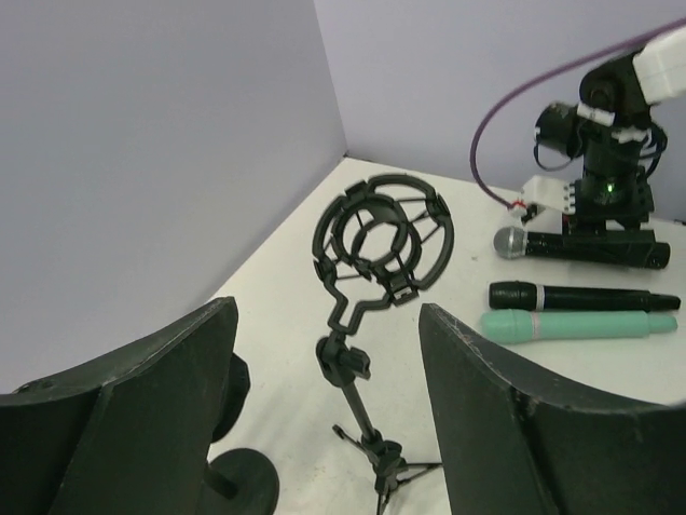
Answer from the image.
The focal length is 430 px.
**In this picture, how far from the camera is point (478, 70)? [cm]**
72.1

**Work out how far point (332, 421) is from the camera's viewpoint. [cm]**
56.0

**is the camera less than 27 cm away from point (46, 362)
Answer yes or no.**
No

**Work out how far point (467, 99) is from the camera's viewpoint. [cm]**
76.8

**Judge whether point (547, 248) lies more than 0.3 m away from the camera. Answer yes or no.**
Yes

